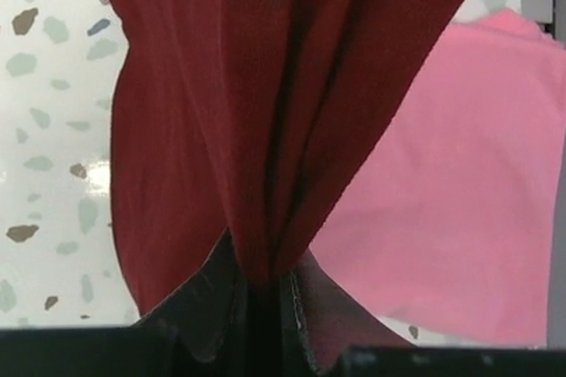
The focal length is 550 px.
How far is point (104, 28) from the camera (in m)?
0.357
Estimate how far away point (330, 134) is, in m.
0.113
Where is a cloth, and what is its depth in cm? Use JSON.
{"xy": [437, 234], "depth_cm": 36.1}
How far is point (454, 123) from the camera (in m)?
0.366
